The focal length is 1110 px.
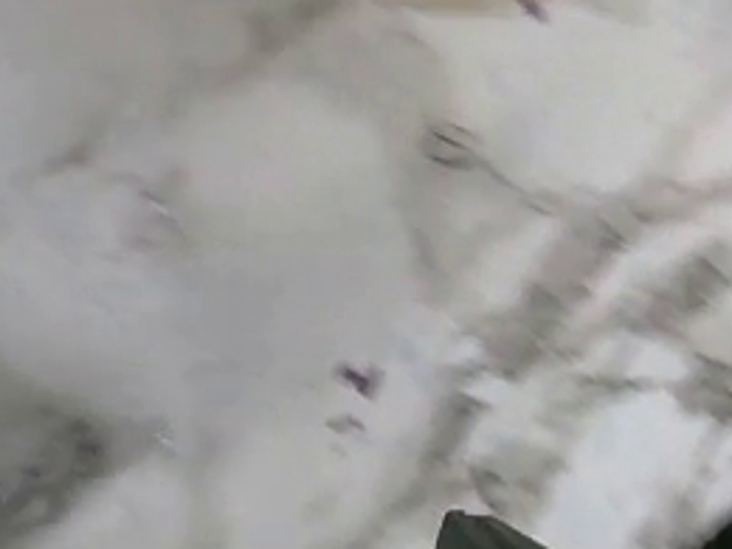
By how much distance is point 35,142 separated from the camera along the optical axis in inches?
6.68

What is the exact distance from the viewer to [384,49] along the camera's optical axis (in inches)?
8.14

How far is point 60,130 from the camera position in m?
0.172

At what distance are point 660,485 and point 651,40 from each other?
0.331 ft

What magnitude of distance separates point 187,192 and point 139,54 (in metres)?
0.024

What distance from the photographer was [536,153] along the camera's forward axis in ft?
0.761

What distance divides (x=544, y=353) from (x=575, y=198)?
0.032m

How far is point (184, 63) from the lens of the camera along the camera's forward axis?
7.22 inches

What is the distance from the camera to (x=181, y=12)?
0.597ft

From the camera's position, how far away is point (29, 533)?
0.177 metres

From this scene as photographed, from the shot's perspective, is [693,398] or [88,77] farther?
[693,398]

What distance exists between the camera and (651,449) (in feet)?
0.877

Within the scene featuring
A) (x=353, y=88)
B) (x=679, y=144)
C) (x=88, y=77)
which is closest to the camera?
(x=88, y=77)

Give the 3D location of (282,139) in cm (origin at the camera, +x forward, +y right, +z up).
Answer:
(19.7, -1.5, 2.3)

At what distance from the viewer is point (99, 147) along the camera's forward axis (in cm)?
17.6

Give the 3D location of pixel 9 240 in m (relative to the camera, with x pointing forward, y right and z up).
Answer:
(0.169, -0.056, 0.006)

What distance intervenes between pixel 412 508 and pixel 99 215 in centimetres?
9.2

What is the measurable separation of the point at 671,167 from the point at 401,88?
7.5 centimetres

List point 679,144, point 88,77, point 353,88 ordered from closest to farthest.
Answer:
point 88,77 → point 353,88 → point 679,144

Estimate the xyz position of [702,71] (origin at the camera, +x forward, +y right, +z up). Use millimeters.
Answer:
(256, 70, 42)

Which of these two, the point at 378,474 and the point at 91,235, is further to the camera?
the point at 378,474

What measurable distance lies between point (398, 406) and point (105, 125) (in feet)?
0.270

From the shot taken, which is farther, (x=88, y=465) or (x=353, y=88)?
(x=353, y=88)
